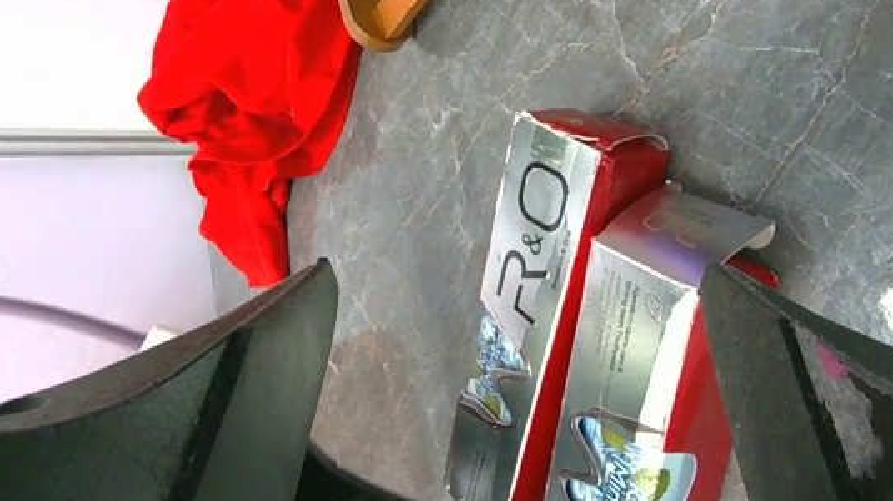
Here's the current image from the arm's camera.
**Question:** Which of the box located at (642, 445) and the red cloth located at (250, 84) sits nearer to my fingertips?
**Answer:** the box

